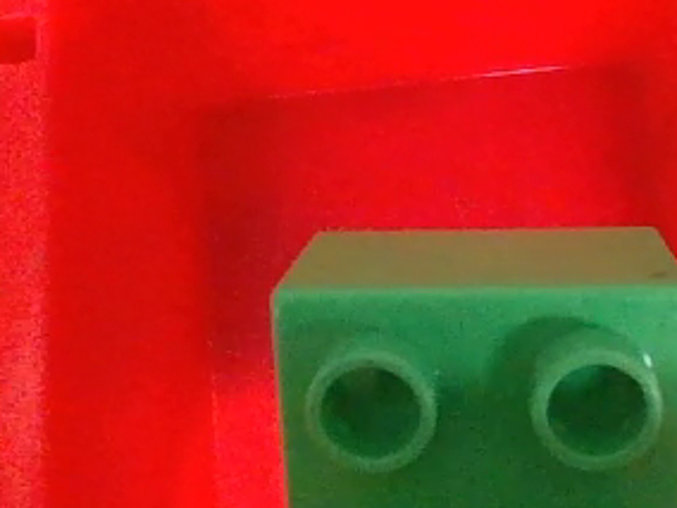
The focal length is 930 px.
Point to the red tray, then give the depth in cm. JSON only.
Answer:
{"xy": [29, 132], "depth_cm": 12.7}

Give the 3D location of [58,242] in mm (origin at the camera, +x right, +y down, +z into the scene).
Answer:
(-35, -2, 126)

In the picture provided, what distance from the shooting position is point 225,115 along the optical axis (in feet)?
0.68

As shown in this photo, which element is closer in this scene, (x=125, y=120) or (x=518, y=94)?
(x=125, y=120)

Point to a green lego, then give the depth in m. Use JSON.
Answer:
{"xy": [482, 468], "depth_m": 0.072}

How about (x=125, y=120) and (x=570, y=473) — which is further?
(x=125, y=120)

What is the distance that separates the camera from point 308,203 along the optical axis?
201mm

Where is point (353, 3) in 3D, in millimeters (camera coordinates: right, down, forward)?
(3, -46, 170)

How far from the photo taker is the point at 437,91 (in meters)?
0.20

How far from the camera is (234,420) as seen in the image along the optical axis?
190mm

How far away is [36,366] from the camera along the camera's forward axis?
11.8cm

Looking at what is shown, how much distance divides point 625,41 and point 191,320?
0.344 feet

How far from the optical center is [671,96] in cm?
17.5

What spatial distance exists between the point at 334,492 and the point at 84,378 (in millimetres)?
65

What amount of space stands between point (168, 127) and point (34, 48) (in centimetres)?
5.5

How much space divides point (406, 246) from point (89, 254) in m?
0.07

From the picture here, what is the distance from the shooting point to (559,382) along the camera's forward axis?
7.0 cm

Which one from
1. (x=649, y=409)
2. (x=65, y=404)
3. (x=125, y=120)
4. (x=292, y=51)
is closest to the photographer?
(x=649, y=409)

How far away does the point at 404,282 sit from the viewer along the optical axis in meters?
0.07
